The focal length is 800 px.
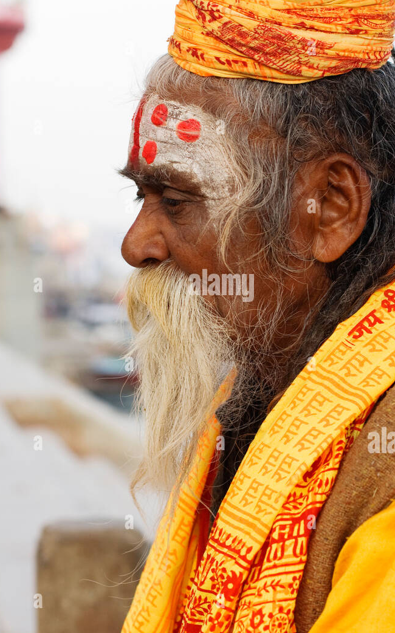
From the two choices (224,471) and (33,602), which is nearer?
(224,471)

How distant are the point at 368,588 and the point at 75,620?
105 inches

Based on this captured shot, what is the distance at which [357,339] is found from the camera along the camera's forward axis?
1705mm

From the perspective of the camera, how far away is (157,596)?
206cm

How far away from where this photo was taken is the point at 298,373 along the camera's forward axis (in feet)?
6.29

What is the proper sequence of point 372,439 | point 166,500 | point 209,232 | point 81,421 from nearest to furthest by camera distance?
point 372,439, point 209,232, point 166,500, point 81,421

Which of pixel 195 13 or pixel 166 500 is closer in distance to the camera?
pixel 195 13

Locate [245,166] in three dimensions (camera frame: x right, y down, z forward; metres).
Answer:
(0.11, -0.35, 1.86)

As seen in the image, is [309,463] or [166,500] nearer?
[309,463]

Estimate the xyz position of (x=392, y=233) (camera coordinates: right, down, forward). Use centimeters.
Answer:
(46, -20, 190)

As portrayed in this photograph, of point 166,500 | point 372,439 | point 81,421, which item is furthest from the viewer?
point 81,421

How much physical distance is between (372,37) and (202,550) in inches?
53.9

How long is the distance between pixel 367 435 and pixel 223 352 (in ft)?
1.63

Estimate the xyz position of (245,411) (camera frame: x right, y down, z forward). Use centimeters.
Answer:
(13, 26, 216)

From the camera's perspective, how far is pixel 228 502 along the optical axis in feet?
5.63

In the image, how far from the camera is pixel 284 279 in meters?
1.92

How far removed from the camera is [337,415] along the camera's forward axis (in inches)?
63.9

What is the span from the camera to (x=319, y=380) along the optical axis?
1699 millimetres

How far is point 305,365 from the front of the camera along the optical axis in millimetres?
1815

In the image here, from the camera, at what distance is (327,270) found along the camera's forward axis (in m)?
1.93

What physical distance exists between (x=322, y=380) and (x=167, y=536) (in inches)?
28.6

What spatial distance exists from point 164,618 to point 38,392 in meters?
10.4

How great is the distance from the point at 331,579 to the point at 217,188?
2.95ft
